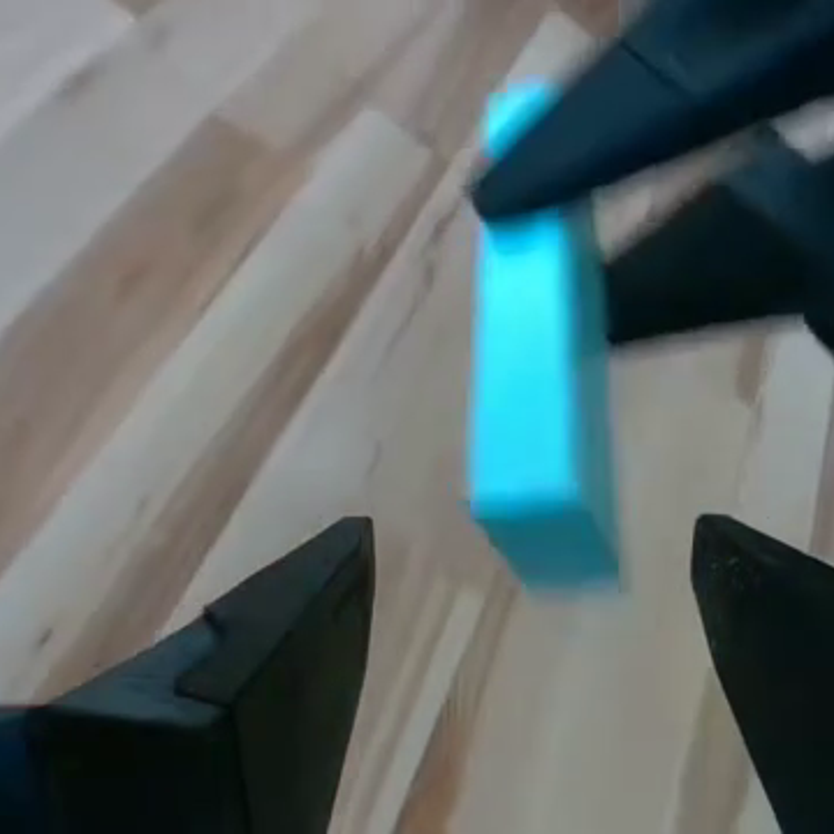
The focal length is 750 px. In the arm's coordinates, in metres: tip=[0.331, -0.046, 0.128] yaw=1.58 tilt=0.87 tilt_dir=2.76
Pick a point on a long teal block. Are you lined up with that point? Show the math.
Long teal block: pixel (540, 473)
Going straight down, the gripper lands at: (544, 554)
Error right in the image ≈ -0.005 m
Error up in the image ≈ 0.008 m
Image right, in the arm's axes = (cos(yaw), sin(yaw)) = (cos(1.58), sin(1.58)) = (-0.009, 1.000)
Image up, in the arm's axes = (-sin(yaw), cos(yaw)) = (-1.000, -0.009)
Move = error right × image right + error up × image up = -0.005 × (-0.009, 1.000) + 0.008 × (-1.000, -0.009) = (-0.008, -0.005) m
Goal = tip + move = (0.331, -0.046) + (-0.008, -0.005) = (0.323, -0.051) m
Length of the move = √((-0.008)² + (-0.005)²) = 0.009 m
Lined up (within 0.02 m)? 0.009 < 0.02, so yes
